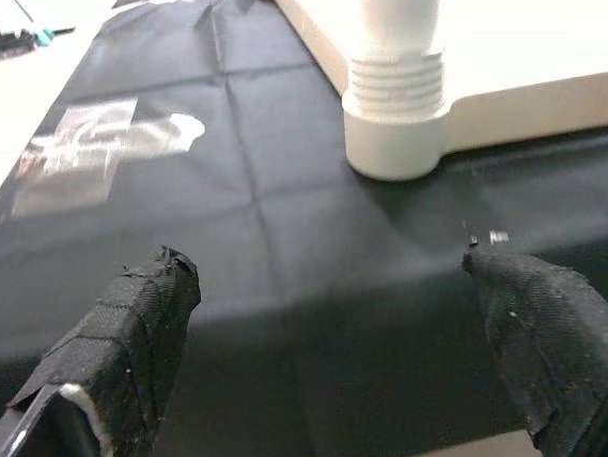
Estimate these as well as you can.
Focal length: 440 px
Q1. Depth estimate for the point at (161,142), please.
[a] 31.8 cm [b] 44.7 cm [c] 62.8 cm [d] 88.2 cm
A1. a

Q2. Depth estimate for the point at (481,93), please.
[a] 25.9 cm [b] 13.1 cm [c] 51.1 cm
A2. a

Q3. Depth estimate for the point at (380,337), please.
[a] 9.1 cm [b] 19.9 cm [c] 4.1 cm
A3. b

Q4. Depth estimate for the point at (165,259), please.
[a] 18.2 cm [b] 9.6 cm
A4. b

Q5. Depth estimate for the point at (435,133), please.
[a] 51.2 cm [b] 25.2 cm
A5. b

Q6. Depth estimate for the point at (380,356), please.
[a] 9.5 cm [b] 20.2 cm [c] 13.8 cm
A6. b

